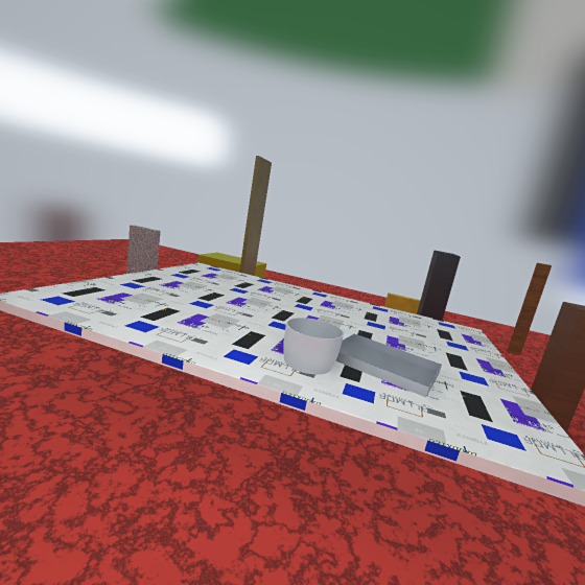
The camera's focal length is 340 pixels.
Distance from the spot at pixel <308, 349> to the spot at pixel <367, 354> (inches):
10.7
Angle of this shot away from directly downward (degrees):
77
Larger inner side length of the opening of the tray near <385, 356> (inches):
10.1
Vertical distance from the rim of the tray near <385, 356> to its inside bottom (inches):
1.0
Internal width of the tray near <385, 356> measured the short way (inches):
7.2
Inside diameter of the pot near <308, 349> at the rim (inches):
5.4
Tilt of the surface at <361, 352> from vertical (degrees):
89
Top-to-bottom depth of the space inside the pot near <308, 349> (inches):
3.6
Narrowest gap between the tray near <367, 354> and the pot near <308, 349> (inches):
0.3
